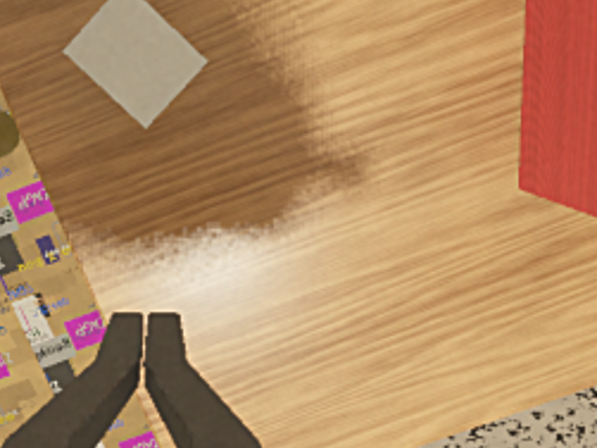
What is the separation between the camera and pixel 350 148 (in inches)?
9.33

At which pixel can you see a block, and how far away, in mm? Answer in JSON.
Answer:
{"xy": [134, 56], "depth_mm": 190}

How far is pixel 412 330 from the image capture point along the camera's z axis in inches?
10.33

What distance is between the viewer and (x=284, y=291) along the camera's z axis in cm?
24.8

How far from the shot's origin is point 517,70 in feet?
0.79

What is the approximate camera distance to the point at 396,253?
25.2 centimetres

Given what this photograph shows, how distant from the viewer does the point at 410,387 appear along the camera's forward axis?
26.9 cm
